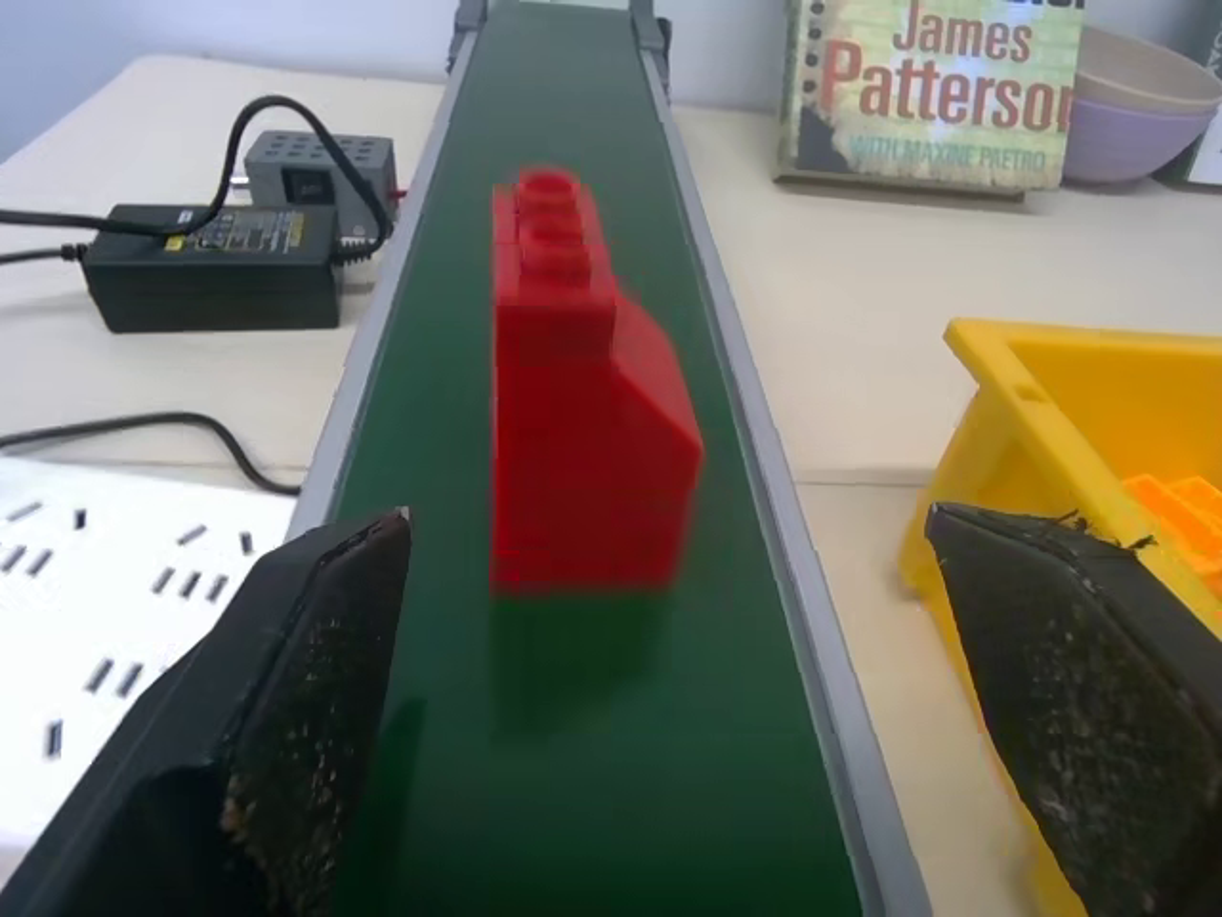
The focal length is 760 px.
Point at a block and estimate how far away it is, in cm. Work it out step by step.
Pixel: (575, 430)
Opposite edges: (492, 380), (683, 382)
Apparent span = √((683 − 492)² + (382 − 380)²) = 191 px
Physical span ≈ 2.8 cm
Depth = focal length × physical span / apparent span = 760 × 2.8 / 191 = 11.1 cm
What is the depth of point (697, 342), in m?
0.194
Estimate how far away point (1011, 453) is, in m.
0.181
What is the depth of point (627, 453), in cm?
10.9
